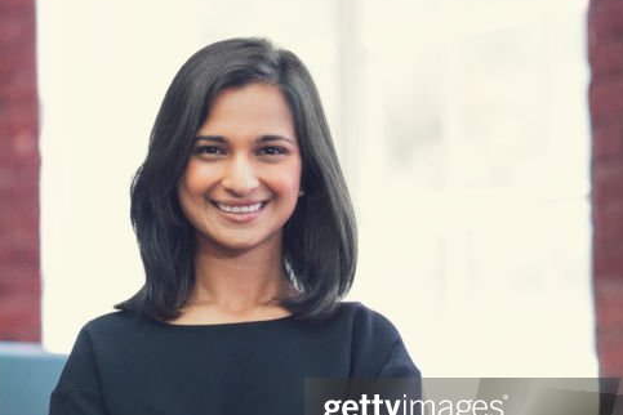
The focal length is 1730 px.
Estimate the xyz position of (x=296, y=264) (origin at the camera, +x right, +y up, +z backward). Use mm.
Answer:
(-15, -55, -1660)

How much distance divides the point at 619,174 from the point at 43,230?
2.15 metres

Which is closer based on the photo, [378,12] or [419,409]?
[419,409]

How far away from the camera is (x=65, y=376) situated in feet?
5.24

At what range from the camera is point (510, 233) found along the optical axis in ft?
15.5

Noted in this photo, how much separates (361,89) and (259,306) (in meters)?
3.50

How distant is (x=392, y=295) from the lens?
4972mm

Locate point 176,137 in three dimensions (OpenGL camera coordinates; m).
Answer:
(-0.13, 0.07, -1.60)

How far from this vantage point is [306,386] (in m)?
1.56

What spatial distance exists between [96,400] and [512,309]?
3214mm

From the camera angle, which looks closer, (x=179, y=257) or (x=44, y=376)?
(x=179, y=257)

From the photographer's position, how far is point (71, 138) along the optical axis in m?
5.65

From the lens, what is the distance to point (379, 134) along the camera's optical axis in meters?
5.07

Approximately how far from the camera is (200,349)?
1574 mm

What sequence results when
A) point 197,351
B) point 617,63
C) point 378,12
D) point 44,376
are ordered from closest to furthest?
1. point 197,351
2. point 44,376
3. point 617,63
4. point 378,12

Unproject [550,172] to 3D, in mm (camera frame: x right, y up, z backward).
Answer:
(625, 92, -4617)

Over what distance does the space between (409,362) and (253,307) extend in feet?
0.51

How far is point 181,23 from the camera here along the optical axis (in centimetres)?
559

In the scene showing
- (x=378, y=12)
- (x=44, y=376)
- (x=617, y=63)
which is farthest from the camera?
(x=378, y=12)

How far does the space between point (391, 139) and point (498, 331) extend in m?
0.68

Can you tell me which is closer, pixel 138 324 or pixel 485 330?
pixel 138 324

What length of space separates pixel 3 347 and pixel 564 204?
179 cm

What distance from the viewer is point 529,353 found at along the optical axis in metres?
4.56
